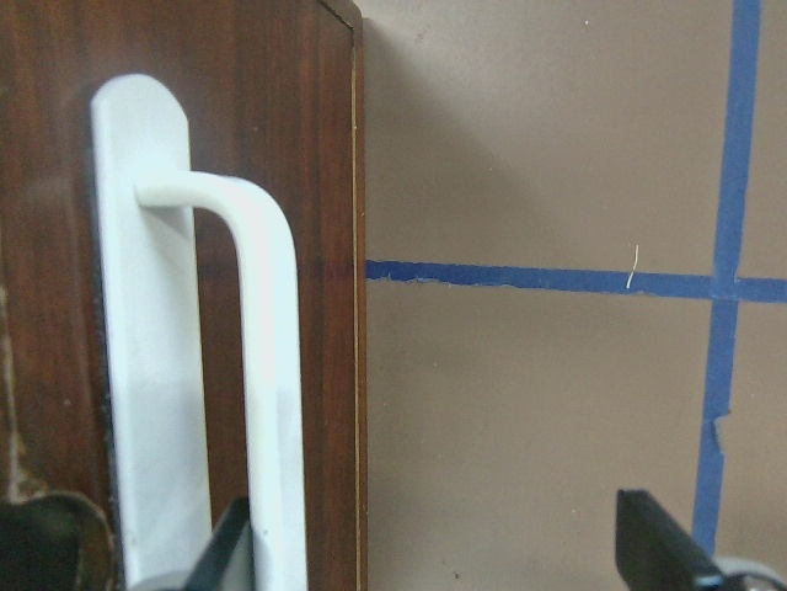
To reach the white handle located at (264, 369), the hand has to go left.
